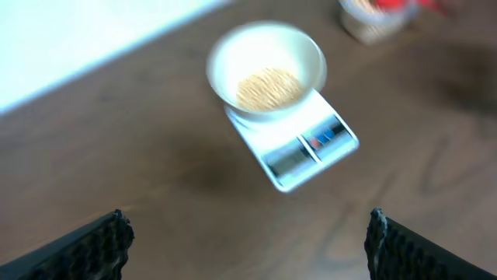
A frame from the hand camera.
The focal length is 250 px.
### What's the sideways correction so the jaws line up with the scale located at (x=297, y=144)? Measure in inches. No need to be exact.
right: 3

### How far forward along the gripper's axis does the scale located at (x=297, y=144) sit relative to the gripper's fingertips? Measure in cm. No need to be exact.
29

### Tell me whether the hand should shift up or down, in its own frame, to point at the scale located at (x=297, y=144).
down

